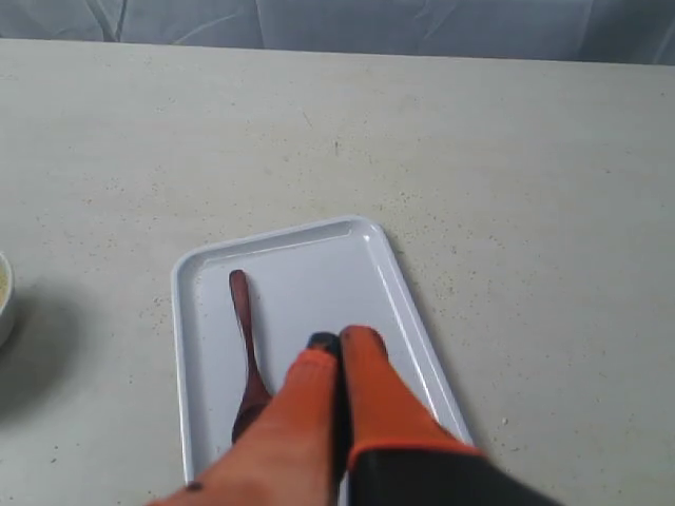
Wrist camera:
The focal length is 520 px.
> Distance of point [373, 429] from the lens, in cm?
~7.8 centimeters
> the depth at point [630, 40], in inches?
~29.2 inches
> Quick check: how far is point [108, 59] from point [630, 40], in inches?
~28.2 inches
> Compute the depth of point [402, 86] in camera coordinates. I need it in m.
~0.641 meters
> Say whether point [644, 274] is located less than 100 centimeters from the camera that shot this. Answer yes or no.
yes
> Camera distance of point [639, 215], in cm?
~50.6 centimeters
